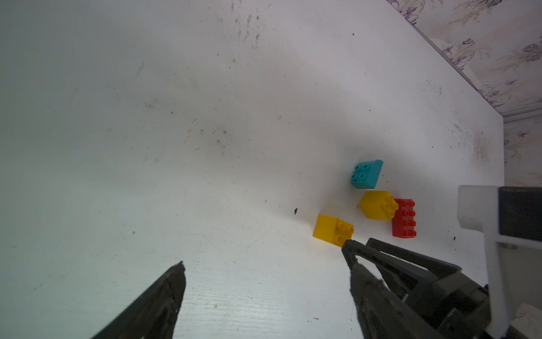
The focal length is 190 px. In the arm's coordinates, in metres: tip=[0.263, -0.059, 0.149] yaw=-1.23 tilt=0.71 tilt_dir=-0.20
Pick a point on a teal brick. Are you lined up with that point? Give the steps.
Teal brick: at (366, 174)
Going straight down, the gripper lands at: (219, 227)
Offset right in the picture ≈ 0.223 m
Offset up in the picture ≈ 0.062 m
Picture right, in the arm's axes = (cos(yaw), sin(yaw)) = (cos(-1.23), sin(-1.23)) = (0.334, -0.942)
Picture up, in the arm's axes = (-sin(yaw), cos(yaw)) = (0.942, 0.334)
Move = offset right · picture right + offset up · picture up = 0.223 · (0.334, -0.942) + 0.062 · (0.942, 0.334) = (0.133, -0.189) m
Target = tip + move = (0.263, -0.059) + (0.133, -0.189) = (0.396, -0.248) m
Length of the move = √(0.133² + (-0.189)²) = 0.231 m
Lined up (within 0.02 m)? 0.231 ≥ 0.02, so no
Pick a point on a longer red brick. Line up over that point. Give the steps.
Longer red brick: at (404, 218)
Going straight down, the gripper lands at: (219, 227)
Offset right in the picture ≈ 0.319 m
Offset up in the picture ≈ -0.007 m (as if seen from straight overhead; perspective puts the point's pixel above the landing spot)
Picture right, in the arm's axes = (cos(yaw), sin(yaw)) = (cos(-1.23), sin(-1.23)) = (0.334, -0.942)
Picture up, in the arm's axes = (-sin(yaw), cos(yaw)) = (0.942, 0.334)
Move = offset right · picture right + offset up · picture up = 0.319 · (0.334, -0.942) + (-0.007) · (0.942, 0.334) = (0.100, -0.303) m
Target = tip + move = (0.263, -0.059) + (0.100, -0.303) = (0.363, -0.362) m
Length of the move = √(0.100² + (-0.303)²) = 0.319 m
Lined up already (within 0.02 m)? 0.319 ≥ 0.02, so no
